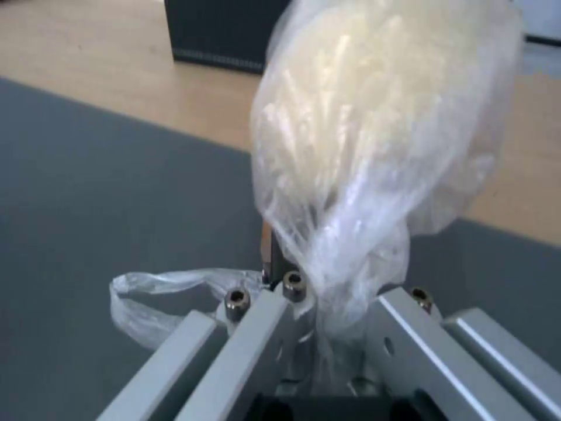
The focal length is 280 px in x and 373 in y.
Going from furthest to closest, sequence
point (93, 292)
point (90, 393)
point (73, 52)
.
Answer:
1. point (73, 52)
2. point (93, 292)
3. point (90, 393)

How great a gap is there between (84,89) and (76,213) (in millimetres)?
144

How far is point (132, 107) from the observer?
265 mm

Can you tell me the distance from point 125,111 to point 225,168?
0.379 ft

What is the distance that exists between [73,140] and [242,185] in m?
0.14

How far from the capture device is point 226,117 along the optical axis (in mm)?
262

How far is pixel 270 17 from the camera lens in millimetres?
279

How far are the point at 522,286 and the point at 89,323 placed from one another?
9.57 inches

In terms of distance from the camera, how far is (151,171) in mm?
213

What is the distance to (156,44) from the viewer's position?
0.35m

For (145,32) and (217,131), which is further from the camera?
(145,32)

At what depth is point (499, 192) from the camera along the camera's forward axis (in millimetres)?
218

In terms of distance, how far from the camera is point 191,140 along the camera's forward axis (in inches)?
9.33

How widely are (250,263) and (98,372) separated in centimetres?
8.4

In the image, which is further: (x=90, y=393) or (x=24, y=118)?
(x=24, y=118)

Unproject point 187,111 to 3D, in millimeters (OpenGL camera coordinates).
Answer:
(-88, 69, -264)

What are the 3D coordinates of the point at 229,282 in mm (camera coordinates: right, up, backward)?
(-28, -29, -152)

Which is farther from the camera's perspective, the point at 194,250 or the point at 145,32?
the point at 145,32

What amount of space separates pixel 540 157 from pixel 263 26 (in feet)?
0.89

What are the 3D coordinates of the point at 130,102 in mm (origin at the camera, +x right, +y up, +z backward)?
(-145, 77, -269)

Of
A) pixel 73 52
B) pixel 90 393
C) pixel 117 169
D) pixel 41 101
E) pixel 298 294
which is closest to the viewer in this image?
pixel 298 294

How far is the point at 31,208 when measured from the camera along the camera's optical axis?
7.32 inches

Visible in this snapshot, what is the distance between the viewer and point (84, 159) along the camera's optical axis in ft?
0.71
